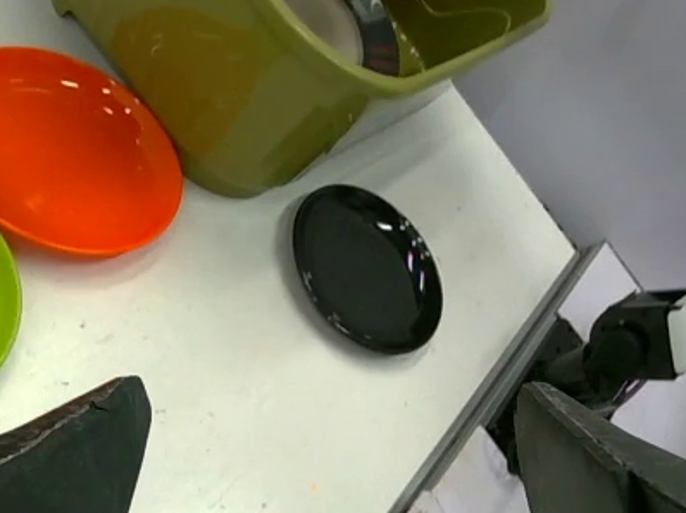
Q1. Tell me the distance between the camera and the grey metal strip @ (400, 503). [inches]
A1. 18.7

Q2. Tell me the distance between the camera and the point at (562, 307). [inches]
A2. 28.3

Q3. Give me the depth of the point at (185, 105). [inches]
A3. 17.9

Q4. Check which of the point at (59, 322) and the point at (576, 369) is farther from the camera.
A4. point at (576, 369)

Q5. In this picture, how far from the camera is the point at (211, 429) in inches?
A5. 16.3

Q6. What's the camera's distance to the point at (495, 291) in inches?
A6. 26.3

Q7. Is the point at (452, 109) more distant from the camera than 20 inches? Write 1 for yes and 0 for no.
A7. 1

